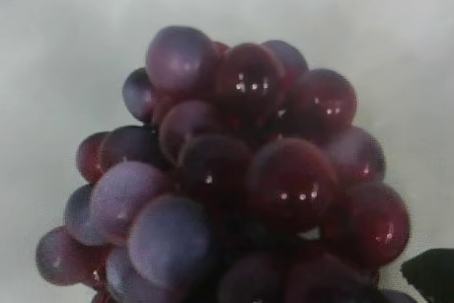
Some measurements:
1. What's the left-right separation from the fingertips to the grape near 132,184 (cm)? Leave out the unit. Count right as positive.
-3
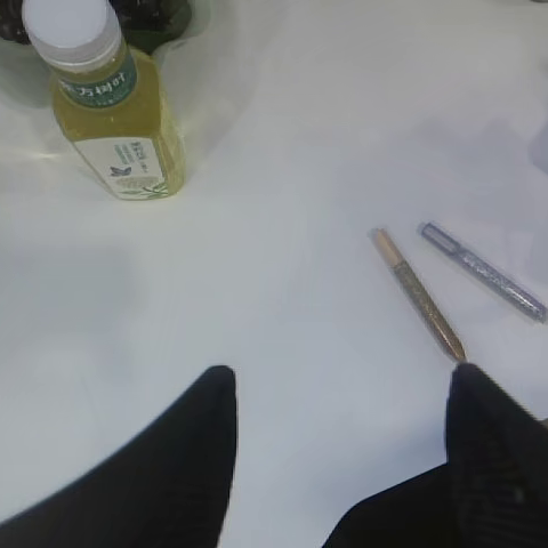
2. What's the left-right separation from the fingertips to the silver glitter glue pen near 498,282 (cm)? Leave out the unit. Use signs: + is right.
13
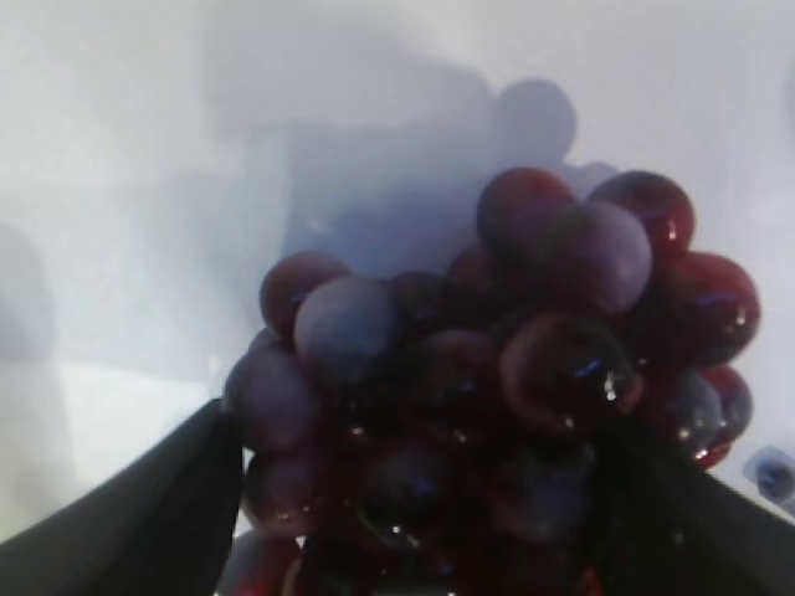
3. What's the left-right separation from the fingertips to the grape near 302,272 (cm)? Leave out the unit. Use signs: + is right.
-2
